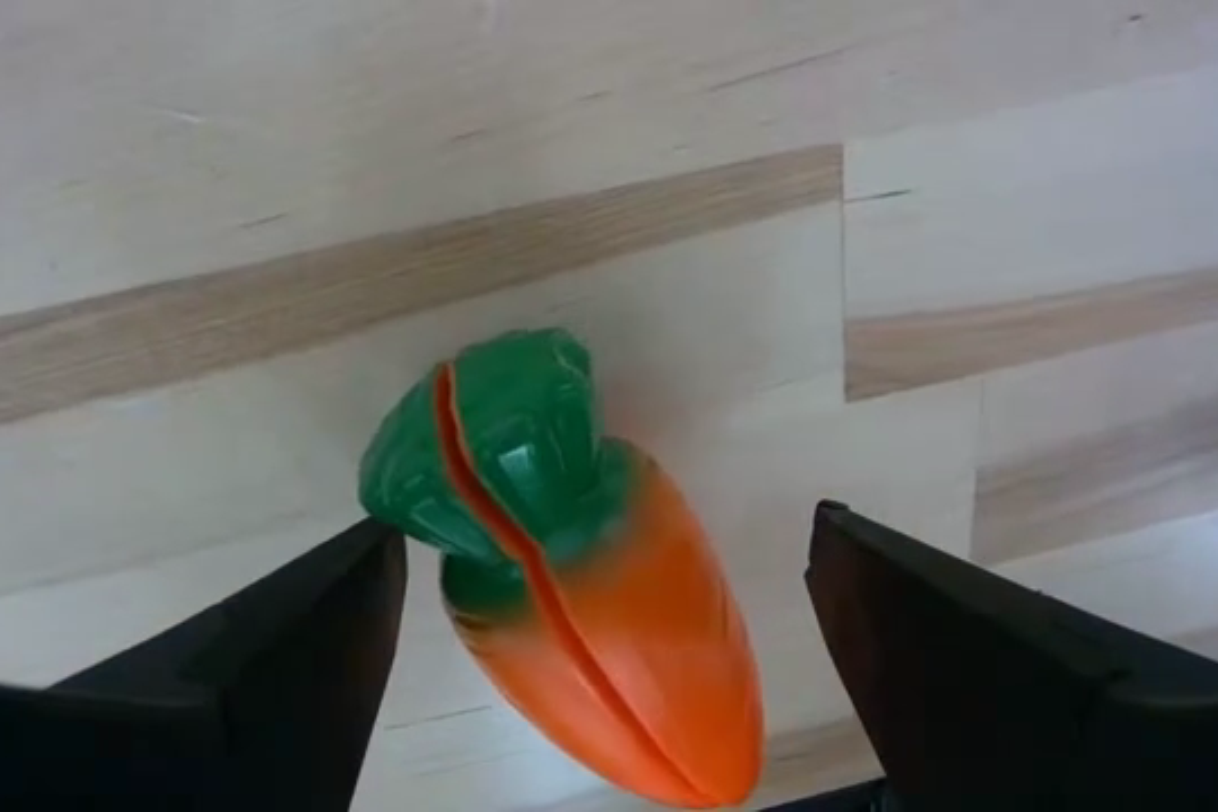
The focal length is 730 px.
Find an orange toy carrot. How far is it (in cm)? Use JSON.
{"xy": [594, 621], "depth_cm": 9.3}
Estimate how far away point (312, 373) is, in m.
0.112
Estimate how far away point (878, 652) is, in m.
0.087
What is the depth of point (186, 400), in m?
0.111
